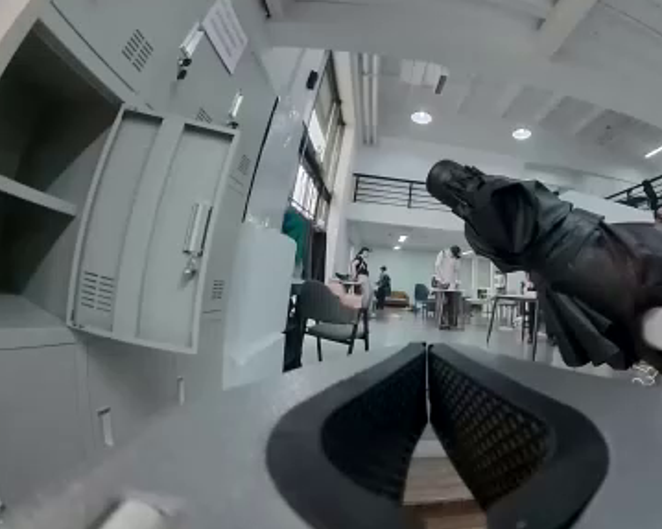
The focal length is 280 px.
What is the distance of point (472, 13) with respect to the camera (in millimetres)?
1211

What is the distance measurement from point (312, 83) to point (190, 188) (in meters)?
2.766

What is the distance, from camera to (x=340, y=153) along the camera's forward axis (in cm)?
498.1

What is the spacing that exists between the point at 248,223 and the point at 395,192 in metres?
4.087

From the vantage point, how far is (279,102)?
1.172 meters

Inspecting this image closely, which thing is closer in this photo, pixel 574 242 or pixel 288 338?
pixel 574 242

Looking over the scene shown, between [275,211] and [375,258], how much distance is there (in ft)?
12.697

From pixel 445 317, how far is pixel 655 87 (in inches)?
166.70

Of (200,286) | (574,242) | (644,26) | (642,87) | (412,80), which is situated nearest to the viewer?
(574,242)

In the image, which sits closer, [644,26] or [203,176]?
[203,176]

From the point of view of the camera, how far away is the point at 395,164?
4868 mm

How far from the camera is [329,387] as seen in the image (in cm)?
8.5

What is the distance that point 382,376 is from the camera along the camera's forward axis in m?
0.089

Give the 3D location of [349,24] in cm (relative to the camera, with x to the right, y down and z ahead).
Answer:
(1.0, -158.6, 147.9)

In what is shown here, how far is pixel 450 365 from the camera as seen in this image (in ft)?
0.294

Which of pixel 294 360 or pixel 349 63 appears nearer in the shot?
pixel 294 360

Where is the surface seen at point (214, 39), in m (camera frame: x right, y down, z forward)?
(-0.374, -0.594, 0.647)

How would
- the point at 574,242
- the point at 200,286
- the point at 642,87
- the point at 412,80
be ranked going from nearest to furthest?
the point at 574,242 < the point at 200,286 < the point at 642,87 < the point at 412,80

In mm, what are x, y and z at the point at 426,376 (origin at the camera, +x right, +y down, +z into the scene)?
(35, 46, 105)

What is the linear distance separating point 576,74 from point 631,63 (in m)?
0.575

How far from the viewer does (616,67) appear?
1.023 m

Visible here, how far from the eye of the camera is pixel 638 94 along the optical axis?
1036 millimetres

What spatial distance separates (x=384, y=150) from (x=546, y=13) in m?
3.999
